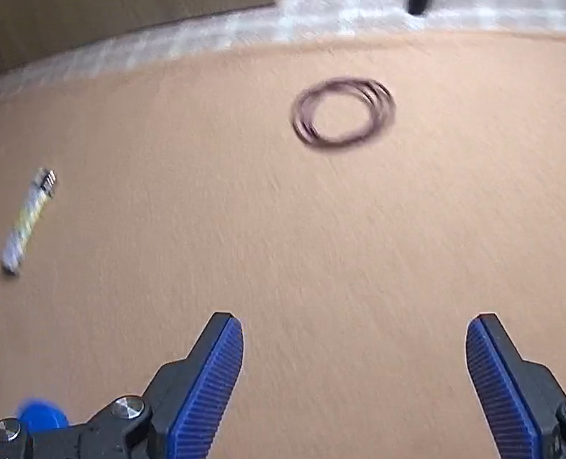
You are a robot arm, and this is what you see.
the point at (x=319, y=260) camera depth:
8 inches
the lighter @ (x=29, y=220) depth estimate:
12 inches
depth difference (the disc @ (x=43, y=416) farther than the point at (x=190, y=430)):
6 inches
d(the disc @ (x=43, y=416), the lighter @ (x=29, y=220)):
6 inches
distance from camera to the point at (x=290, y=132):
10 inches
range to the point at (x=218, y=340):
4 inches
